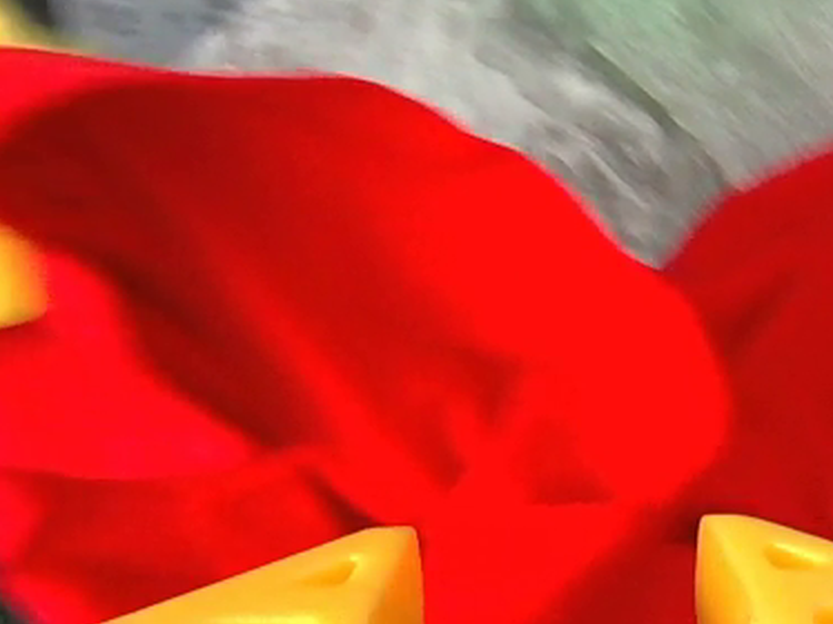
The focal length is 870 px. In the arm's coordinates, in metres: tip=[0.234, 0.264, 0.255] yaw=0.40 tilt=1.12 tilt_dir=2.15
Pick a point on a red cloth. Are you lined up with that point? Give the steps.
Red cloth: pixel (335, 319)
Going straight down, the gripper lands: below the picture
Offset right in the picture ≈ -0.041 m
Offset up in the picture ≈ 0.046 m
Picture right, in the arm's axes = (cos(yaw), sin(yaw)) = (cos(0.40), sin(0.40)) = (0.921, 0.389)
Picture up, in the arm's axes = (-sin(yaw), cos(yaw)) = (-0.389, 0.921)
Move = offset right · picture right + offset up · picture up = -0.041 · (0.921, 0.389) + 0.046 · (-0.389, 0.921) = (-0.056, 0.026) m
Target = tip + move = (0.234, 0.264) + (-0.056, 0.026) = (0.178, 0.290) m
Distance to move = √((-0.056)² + 0.026²) = 0.062 m
Lined up (within 0.02 m)? 0.062 ≥ 0.02, so no
